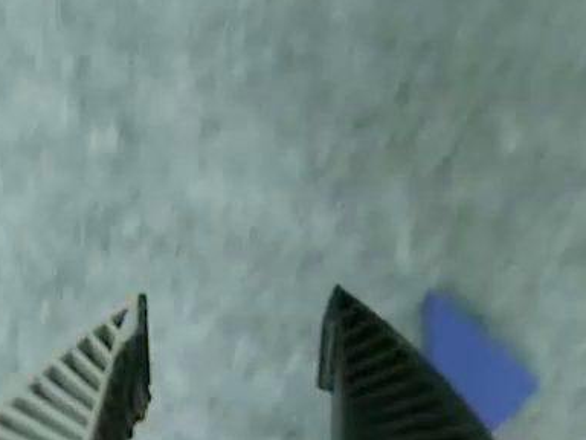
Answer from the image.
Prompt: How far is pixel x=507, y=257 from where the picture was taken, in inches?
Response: 8.8

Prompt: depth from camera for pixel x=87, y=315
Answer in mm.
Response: 200

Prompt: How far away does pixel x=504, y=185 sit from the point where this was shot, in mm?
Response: 218

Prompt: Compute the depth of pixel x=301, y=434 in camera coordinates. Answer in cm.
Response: 22.1

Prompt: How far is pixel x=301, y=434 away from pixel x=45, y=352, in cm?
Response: 8.5

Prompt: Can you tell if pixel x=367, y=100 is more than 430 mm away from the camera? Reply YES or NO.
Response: NO

